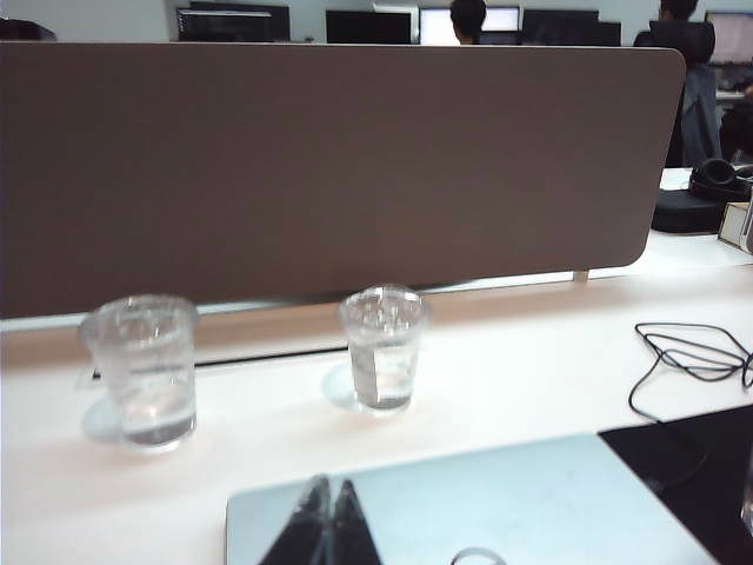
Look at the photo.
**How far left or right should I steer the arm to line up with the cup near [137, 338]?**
Left 20.4 cm

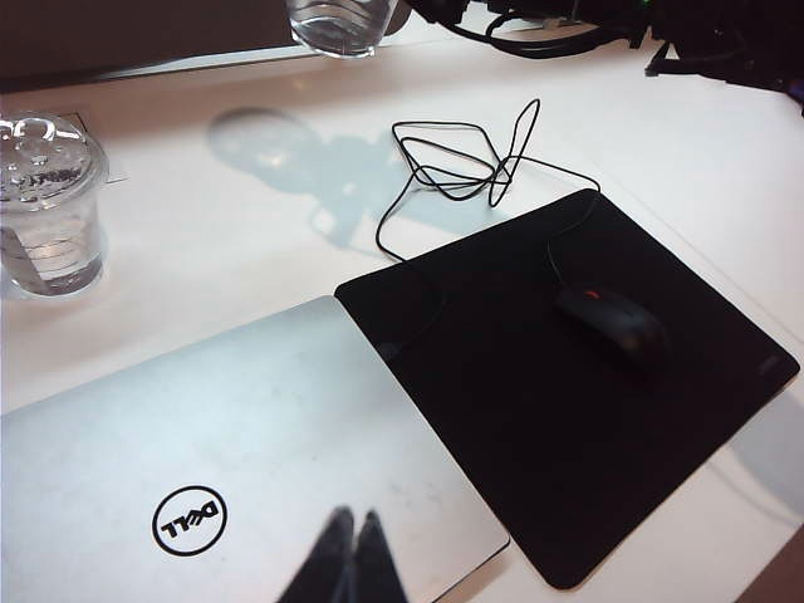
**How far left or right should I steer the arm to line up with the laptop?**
Left 13.1 cm

